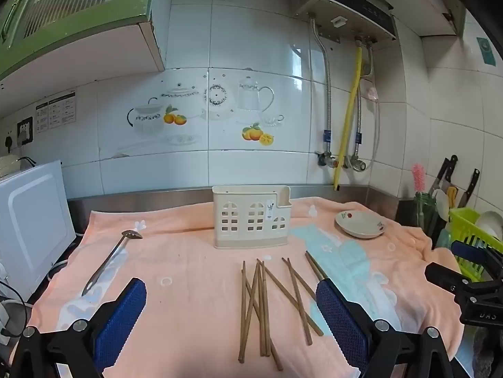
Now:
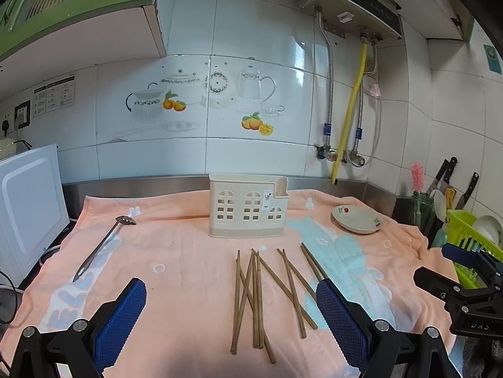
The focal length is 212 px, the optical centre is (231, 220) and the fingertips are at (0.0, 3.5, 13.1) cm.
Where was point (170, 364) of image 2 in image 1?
[179, 376]
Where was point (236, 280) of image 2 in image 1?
[242, 291]
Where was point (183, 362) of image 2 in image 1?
[192, 373]
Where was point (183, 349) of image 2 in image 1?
[192, 362]
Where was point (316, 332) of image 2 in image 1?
[322, 339]
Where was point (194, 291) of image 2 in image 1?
[201, 304]
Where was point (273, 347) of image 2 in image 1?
[280, 355]
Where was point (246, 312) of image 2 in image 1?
[252, 322]
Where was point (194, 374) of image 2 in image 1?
out of view
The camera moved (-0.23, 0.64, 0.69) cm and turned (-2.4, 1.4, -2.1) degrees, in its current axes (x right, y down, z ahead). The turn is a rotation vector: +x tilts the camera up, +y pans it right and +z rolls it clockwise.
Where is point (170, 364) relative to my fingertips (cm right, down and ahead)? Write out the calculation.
In image 1: (179, 376)
Lens distortion: too large to triangulate
Estimated depth ≈ 21.6 cm
Right of the camera ≈ -7.7 cm
Down from the camera ≈ 18.2 cm
From the fingertips = (right, down, depth) - fingertips = (-7.7, 18.2, 21.6) - (0.0, 3.5, 13.1) = (-7.7, 14.7, 8.5) cm
Would closing now pinch that exact spot? no
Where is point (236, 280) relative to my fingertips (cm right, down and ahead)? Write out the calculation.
In image 1: (242, 291)
Lens distortion: small
Corrected for the turn = (242, 291) rotated by (2.4, -1.4, 2.1) degrees = (234, 281)
Disparity in x = 234 - 236 = -2 px, too small to triangulate
Estimated depth ≈ 37.4 cm
Right of the camera ≈ 1.0 cm
Down from the camera ≈ 10.9 cm
From the fingertips = (right, down, depth) - fingertips = (1.0, 10.9, 37.4) - (0.0, 3.5, 13.1) = (1.0, 7.4, 24.3) cm
Would closing now pinch that exact spot? no
